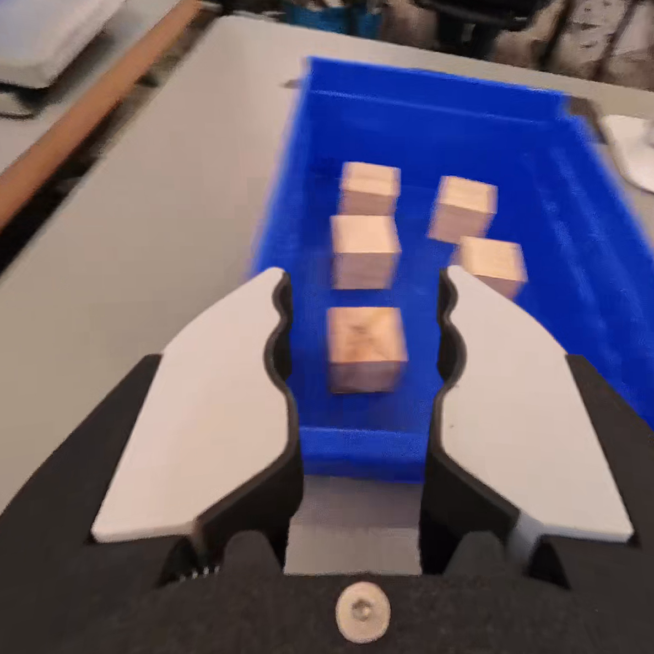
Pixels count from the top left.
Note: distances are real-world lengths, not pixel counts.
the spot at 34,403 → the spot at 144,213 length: 6.5 inches
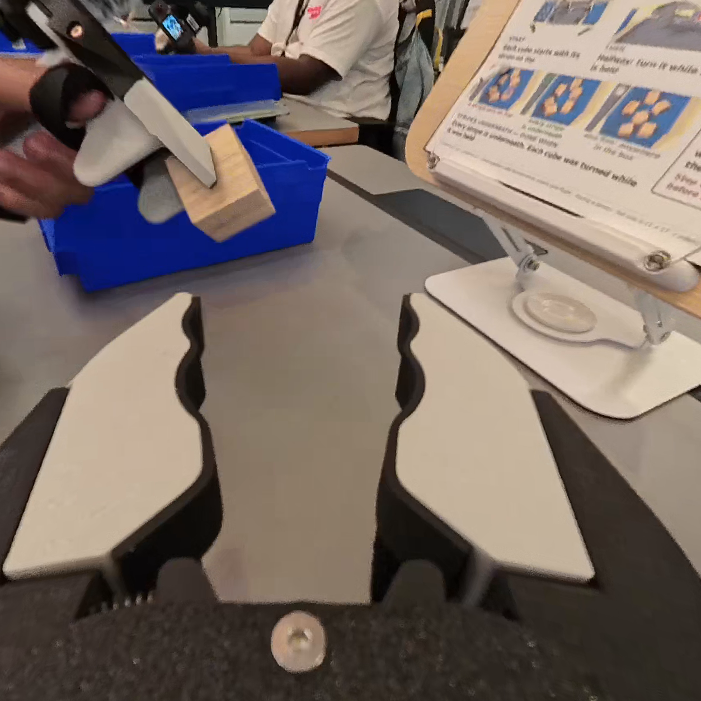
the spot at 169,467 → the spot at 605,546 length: 2.6 inches
